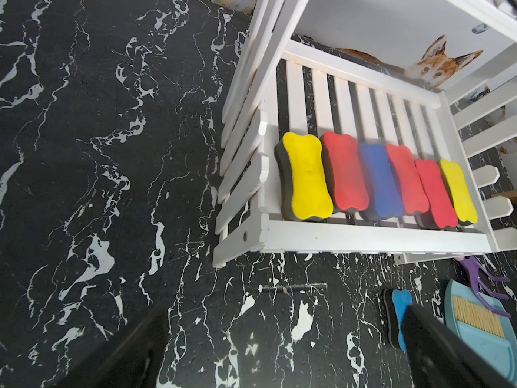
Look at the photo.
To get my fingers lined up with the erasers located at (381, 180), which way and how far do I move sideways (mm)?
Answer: Right: 88 millimetres.
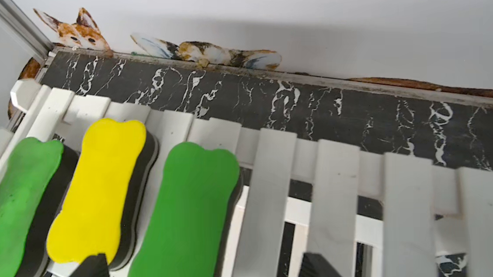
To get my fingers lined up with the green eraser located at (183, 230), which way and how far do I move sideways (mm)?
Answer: Left: 14 millimetres.
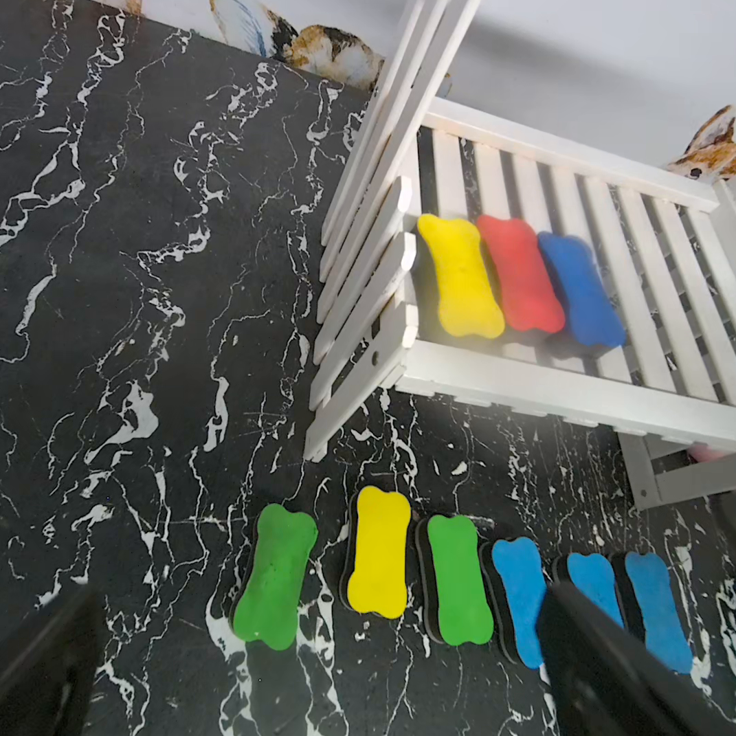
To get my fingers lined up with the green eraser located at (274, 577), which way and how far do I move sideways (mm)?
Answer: Left: 29 millimetres.
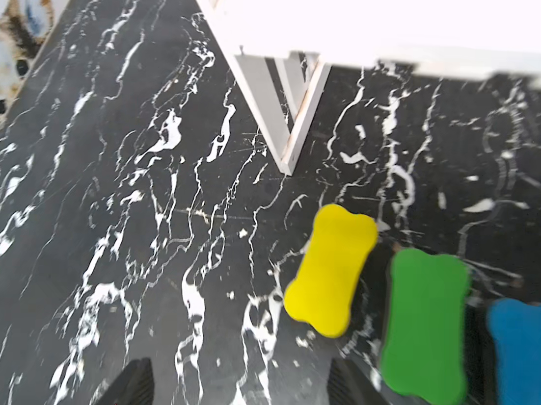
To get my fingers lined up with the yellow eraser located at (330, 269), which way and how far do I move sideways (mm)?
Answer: Right: 49 millimetres.
